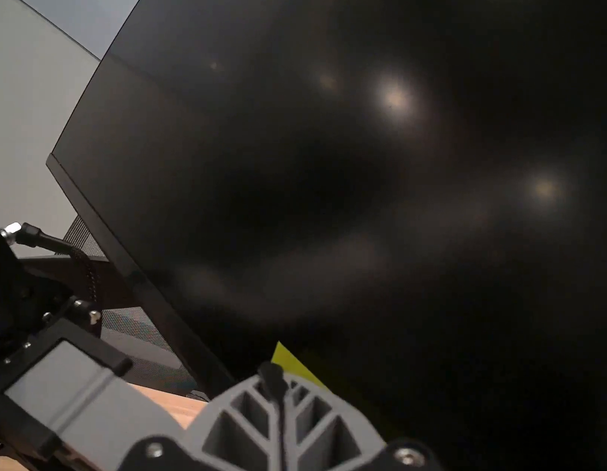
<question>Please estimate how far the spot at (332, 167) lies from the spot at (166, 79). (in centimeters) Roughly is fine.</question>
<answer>17</answer>
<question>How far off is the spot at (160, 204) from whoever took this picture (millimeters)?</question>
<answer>211</answer>
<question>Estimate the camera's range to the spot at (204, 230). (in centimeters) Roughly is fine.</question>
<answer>18</answer>
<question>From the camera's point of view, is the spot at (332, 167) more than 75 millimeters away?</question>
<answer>yes</answer>
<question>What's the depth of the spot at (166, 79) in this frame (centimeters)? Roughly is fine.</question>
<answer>25</answer>
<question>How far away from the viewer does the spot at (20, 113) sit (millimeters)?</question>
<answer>1202</answer>
